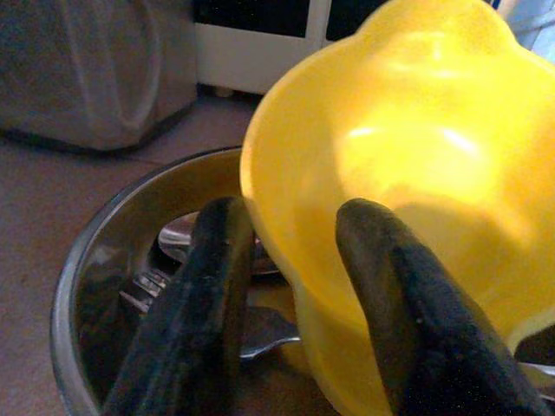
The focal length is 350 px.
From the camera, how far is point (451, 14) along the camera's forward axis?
5.38 inches

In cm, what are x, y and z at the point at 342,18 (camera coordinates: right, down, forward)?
(4.0, -12.2, 22.9)

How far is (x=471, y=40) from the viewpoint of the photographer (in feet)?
0.452

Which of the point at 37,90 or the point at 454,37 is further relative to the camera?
the point at 37,90

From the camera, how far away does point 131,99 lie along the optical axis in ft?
0.634

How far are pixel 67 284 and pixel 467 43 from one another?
0.170 metres

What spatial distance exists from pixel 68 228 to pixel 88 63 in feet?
0.264

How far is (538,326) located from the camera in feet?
0.325

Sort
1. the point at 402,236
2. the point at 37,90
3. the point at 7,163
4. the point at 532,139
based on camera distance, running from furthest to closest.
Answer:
the point at 7,163
the point at 37,90
the point at 532,139
the point at 402,236

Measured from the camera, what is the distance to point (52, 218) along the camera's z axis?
171 millimetres

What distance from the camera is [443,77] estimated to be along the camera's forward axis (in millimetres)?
147

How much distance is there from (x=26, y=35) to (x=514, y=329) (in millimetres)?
227

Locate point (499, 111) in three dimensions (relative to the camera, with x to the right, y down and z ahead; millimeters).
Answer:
(88, -38, 141)

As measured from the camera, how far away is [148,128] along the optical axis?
0.688ft

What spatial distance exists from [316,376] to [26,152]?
0.726 ft

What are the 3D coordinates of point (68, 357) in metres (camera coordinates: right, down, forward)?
(-0.057, 0.040, 0.093)

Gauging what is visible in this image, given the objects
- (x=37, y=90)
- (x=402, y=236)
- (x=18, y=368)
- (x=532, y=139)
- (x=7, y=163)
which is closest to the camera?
(x=402, y=236)

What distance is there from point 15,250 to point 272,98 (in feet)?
0.429

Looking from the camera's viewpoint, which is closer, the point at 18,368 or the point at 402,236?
the point at 402,236

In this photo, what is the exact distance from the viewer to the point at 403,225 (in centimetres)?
8.2

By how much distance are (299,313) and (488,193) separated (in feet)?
0.342

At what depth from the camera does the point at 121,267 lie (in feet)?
0.442

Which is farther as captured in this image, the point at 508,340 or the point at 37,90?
the point at 37,90
